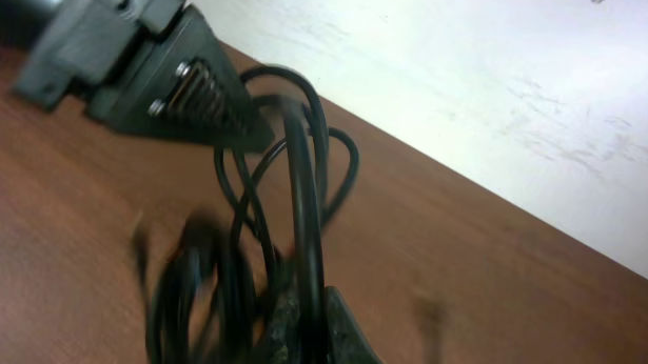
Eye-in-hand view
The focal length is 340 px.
Input: distance the spot at pixel (43, 60) and the spot at pixel (33, 78)
In m, please. Digits only.
Output: 0.007
Input: distance the spot at pixel (78, 120) and the spot at pixel (5, 122)
In m, please. Digits only.
Output: 0.092
Input: distance the spot at pixel (537, 251) and the spot at pixel (576, 350)
In m, please. Digits only.
Output: 0.155
Input: Compute the depth of the spot at pixel (5, 122) in camera coordinates. In m, please. Digits only.
Output: 0.496
